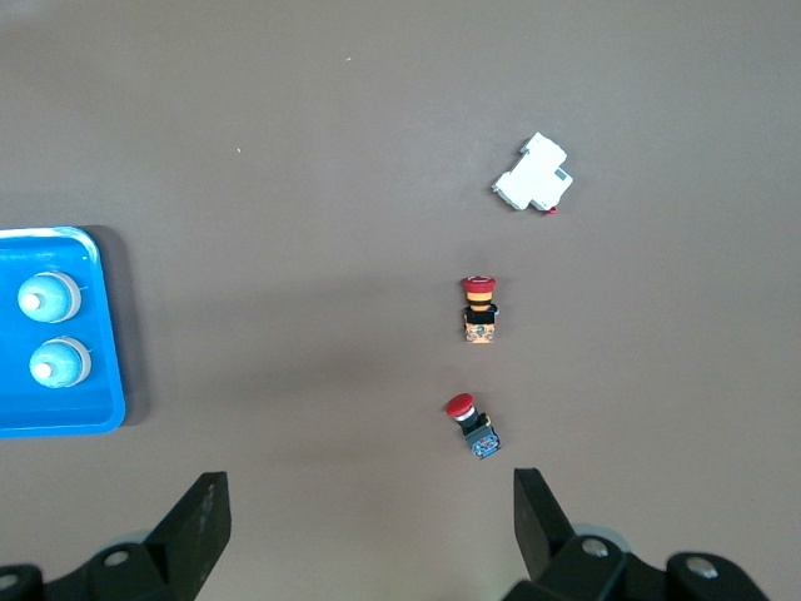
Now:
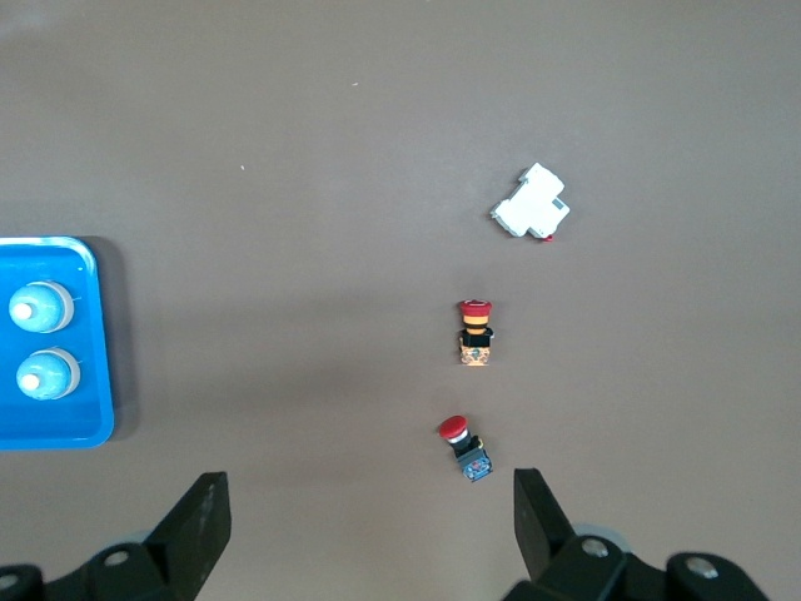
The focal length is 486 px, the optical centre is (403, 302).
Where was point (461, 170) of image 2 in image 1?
[460, 144]
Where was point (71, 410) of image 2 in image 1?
[84, 397]
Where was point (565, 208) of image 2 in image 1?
[568, 178]
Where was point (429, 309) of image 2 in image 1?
[432, 287]
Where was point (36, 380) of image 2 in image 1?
[48, 368]
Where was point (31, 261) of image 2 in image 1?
[37, 251]
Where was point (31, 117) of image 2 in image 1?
[28, 107]
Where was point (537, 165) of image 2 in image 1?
[538, 135]
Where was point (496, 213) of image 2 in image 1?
[497, 186]
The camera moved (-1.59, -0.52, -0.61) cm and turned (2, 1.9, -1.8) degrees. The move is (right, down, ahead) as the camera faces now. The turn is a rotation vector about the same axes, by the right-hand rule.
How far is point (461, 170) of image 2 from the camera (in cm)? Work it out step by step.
Same point in image 1: (460, 144)
Lens distortion: small
Without the rotation = (460, 144) rotated by (-2, -1.9, 1.8) degrees = (448, 165)
Parallax in x = 448 − 461 = -13 px
Pixels from centre = 448 − 403 = 45 px
Depth = (focal length × move right − pixels from centre × move ahead) / parallax = (486 × (-1.59) − 45 × (-0.61)) / (-13) = (-772.74 − (-27.45)) / (-13) = -745.29 / (-13) = 57.3 cm
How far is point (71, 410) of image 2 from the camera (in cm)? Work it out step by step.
Same point in image 1: (84, 397)
Lens distortion: small
Without the rotation = (84, 397) rotated by (-2, -1.9, 1.8) degrees = (55, 406)
Parallax in x = 55 − 71 = -16 px
Pixels from centre = 55 − 403 = -348 px
Depth = (focal length × move right − pixels from centre × move ahead) / parallax = (486 × (-1.59) − (-348) × (-0.61)) / (-16) = (-772.74 − 212.28) / (-16) = -985.02 / (-16) = 61.6 cm
